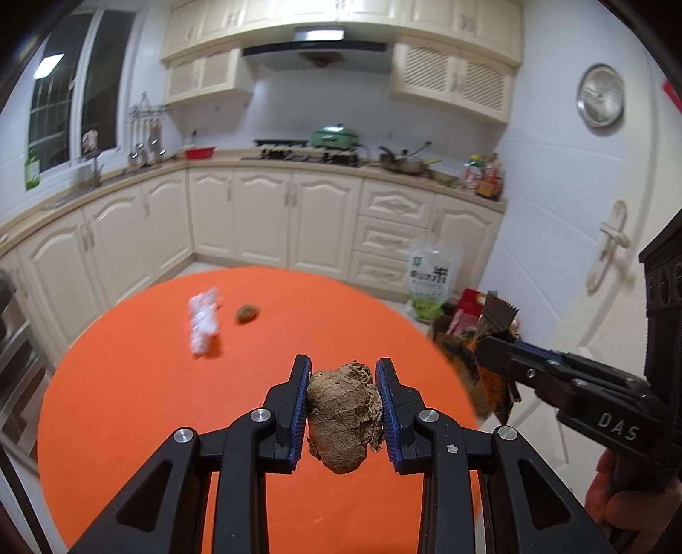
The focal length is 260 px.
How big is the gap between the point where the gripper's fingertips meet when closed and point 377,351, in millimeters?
241

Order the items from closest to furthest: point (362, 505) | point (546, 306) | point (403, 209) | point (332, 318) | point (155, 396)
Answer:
point (362, 505) → point (155, 396) → point (332, 318) → point (546, 306) → point (403, 209)

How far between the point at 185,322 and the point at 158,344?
0.059m

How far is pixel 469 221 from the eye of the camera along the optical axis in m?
1.456

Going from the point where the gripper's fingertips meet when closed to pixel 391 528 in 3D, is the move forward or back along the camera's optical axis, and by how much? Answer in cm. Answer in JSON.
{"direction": "forward", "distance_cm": 4.2}

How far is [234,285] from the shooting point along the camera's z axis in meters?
0.459

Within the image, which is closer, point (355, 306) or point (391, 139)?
point (355, 306)

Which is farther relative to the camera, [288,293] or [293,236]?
[293,236]

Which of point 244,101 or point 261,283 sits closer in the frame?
point 261,283

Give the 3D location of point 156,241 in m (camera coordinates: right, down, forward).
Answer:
(-1.225, -0.364, 1.461)

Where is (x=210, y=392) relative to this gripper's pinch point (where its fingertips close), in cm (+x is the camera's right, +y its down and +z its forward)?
(-15.0, 7.1, 13.9)

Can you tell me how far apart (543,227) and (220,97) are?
7.843 ft

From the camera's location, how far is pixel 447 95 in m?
1.282

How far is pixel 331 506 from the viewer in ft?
0.615

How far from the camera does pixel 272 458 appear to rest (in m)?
0.070

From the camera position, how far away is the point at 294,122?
5.900ft

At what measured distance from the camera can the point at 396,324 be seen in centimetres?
42.3

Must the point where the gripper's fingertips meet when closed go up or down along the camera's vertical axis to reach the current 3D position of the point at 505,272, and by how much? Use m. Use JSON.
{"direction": "up", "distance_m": 0.169}

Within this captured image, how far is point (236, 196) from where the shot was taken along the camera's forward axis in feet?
5.300

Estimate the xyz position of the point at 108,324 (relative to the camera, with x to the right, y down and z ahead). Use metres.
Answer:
(-0.376, 0.042, 0.317)

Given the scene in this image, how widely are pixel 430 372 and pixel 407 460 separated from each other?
0.287 meters

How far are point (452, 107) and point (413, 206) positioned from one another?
2.628 feet

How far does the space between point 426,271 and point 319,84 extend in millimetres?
1593

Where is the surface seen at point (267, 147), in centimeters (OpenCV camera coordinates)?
(-50.2, -97.1, 154.8)

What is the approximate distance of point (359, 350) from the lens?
36.3 cm

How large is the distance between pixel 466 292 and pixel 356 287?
746mm

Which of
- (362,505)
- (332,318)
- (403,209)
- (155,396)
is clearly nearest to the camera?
(362,505)
